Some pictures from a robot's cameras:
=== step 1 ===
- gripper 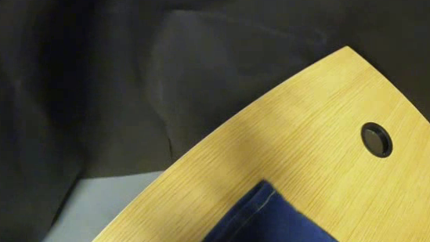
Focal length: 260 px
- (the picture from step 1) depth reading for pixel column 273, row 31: 45 cm.
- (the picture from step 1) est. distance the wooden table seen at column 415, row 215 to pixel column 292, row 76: 28 cm.
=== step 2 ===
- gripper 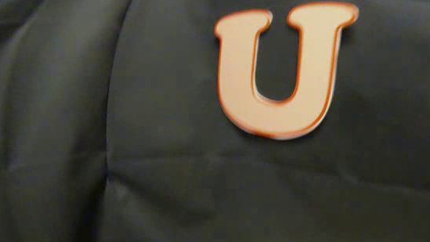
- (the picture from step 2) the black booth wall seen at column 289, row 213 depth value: 45 cm.
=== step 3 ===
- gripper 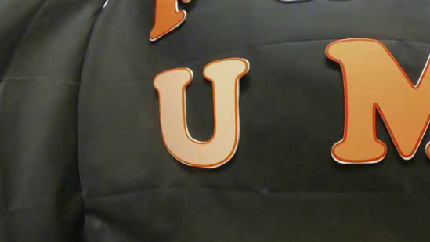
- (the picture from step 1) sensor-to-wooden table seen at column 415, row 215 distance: 23 cm.
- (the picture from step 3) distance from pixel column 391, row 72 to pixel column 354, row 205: 37 cm.
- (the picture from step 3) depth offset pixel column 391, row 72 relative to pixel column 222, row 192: -17 cm.
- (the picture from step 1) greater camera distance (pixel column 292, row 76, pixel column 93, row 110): Pixel column 93, row 110.
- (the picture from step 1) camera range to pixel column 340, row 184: 25 cm.
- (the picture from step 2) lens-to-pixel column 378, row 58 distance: 36 cm.
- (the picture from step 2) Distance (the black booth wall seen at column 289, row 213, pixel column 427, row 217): 28 cm.
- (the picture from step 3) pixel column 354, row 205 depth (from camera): 48 cm.
